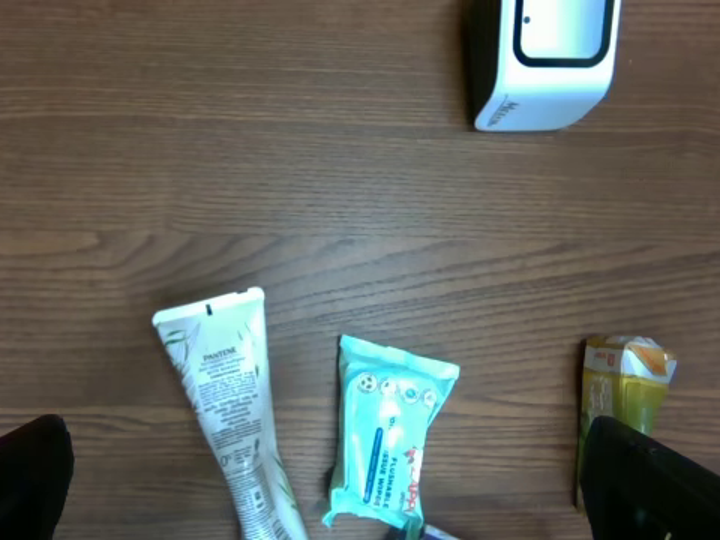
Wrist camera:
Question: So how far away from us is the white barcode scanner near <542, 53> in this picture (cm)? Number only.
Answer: 35.0

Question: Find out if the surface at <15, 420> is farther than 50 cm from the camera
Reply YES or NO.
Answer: NO.

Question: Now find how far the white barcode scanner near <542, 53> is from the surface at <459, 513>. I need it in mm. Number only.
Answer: 337

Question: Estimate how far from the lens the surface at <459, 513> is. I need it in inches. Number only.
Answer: 14.5

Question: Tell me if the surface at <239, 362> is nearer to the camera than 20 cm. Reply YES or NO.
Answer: NO.

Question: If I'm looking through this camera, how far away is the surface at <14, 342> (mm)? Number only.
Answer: 317

